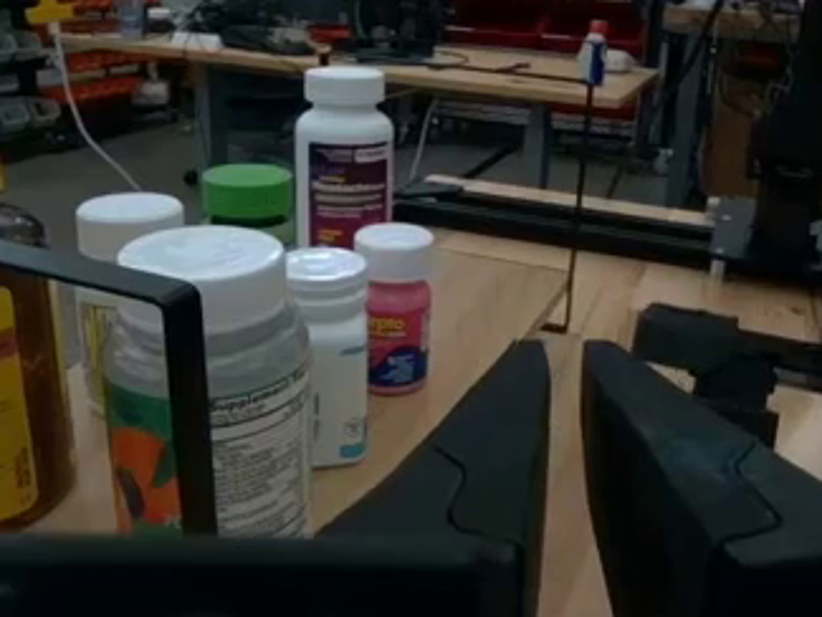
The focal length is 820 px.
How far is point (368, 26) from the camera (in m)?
2.858
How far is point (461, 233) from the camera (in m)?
0.803
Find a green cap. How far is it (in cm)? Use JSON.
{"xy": [246, 188], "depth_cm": 40.3}
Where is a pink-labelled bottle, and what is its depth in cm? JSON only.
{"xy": [390, 244], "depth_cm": 39.0}
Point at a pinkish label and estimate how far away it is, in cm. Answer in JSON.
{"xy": [398, 327], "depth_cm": 40.2}
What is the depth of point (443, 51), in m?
2.914
